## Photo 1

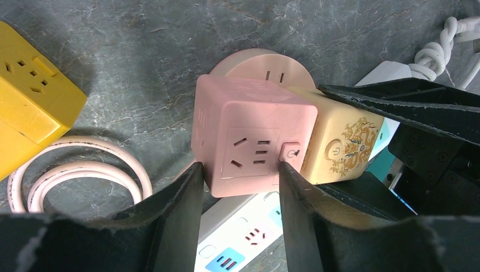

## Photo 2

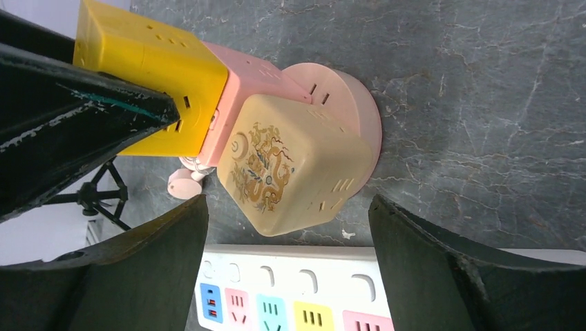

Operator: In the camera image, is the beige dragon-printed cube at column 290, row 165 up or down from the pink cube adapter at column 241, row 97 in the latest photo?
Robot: down
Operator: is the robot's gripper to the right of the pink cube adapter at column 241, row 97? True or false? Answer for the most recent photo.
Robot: True
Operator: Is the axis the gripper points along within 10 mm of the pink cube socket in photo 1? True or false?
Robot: False
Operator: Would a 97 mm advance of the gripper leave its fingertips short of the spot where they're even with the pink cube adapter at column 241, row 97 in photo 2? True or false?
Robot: False
